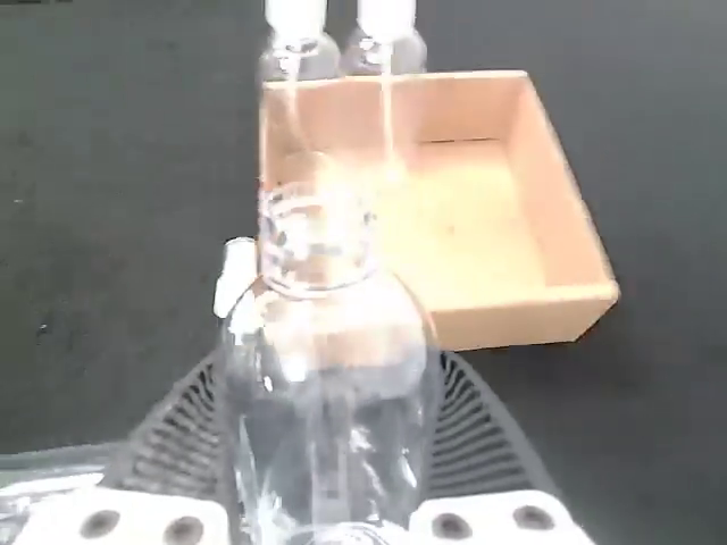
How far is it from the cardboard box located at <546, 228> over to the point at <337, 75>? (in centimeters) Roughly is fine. 14
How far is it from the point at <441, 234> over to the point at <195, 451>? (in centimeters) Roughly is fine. 23
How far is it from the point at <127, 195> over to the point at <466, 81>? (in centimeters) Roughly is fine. 21
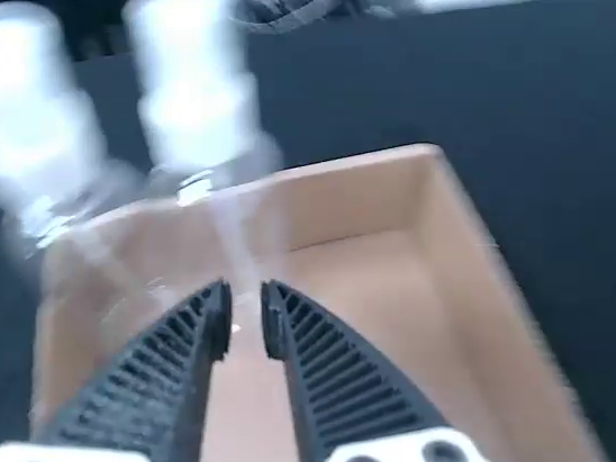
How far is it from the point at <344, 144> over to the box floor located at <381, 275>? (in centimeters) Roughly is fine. 8
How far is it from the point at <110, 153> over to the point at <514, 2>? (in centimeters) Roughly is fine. 27
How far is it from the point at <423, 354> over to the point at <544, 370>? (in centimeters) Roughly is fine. 5
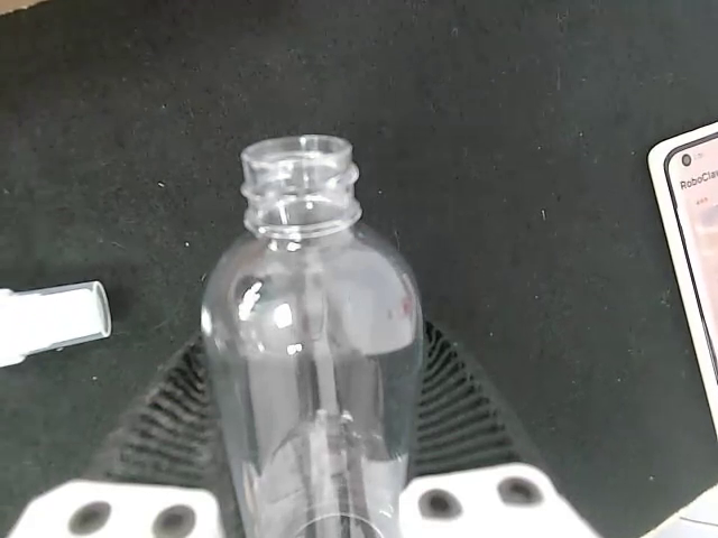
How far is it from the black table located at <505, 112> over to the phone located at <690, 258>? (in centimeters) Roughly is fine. 10
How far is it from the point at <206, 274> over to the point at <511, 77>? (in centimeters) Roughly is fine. 14
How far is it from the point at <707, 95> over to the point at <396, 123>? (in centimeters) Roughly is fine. 15
